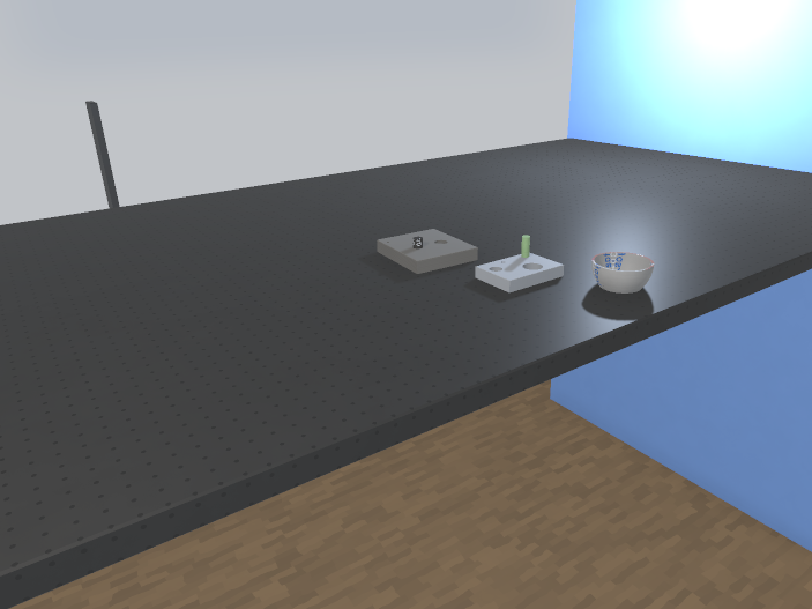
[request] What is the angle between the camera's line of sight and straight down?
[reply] 67°.
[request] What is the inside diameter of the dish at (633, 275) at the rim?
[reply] 7.0 cm.
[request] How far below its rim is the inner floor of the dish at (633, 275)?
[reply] 2.7 cm.
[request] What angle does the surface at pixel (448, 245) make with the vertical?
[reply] 88°.
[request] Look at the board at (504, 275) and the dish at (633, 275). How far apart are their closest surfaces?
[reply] 3.9 cm.
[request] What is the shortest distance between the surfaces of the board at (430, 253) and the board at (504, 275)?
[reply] 5.4 cm.
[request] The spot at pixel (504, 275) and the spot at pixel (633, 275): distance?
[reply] 15.7 cm.
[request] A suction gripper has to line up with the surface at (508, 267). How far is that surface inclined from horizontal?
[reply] 1°.
